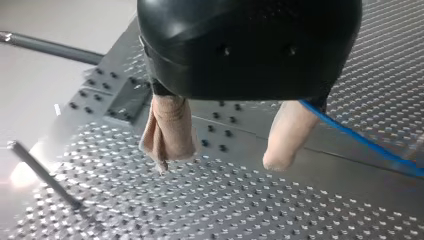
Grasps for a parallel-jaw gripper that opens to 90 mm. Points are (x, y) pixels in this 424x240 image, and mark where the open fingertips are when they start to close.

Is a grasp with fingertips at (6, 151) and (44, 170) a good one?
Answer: Yes

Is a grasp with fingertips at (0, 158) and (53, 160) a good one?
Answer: Yes

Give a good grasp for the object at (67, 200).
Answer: [[0, 178], [53, 141]]

